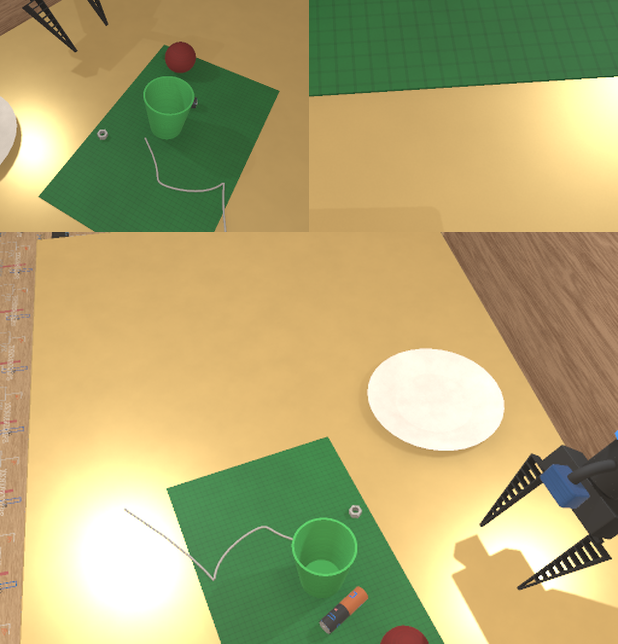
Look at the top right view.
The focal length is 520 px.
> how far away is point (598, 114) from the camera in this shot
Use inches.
9.8 in.
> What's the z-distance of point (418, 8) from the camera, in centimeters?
26.3 cm.
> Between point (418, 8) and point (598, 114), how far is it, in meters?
0.099 m.
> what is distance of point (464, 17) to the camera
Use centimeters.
26.4 cm.
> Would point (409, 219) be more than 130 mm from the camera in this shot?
Yes.
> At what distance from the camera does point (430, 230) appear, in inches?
8.2 in.
